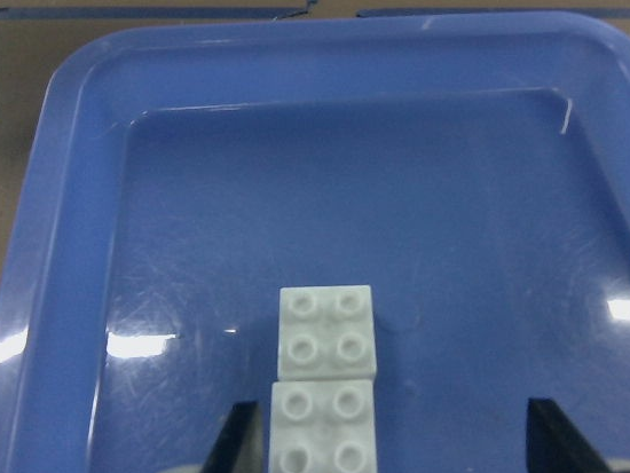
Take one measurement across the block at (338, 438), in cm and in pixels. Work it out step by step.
Real size ~ 3.2 cm
Opposite edges: (271, 440), (375, 437)
Size in the image = sqrt((375 - 271)**2 + (440 - 437)**2) = 104 px
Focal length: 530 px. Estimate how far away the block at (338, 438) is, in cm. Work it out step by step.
Distance = focal length * real size / size in the image = 530 * 3.2 / 104 = 16.3 cm
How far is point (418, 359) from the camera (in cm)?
19.7
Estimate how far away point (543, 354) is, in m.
0.20
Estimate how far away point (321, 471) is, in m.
0.16
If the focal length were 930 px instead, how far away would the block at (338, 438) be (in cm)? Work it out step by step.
Distance = focal length * real size / size in the image = 930 * 3.2 / 104 = 28.6 cm
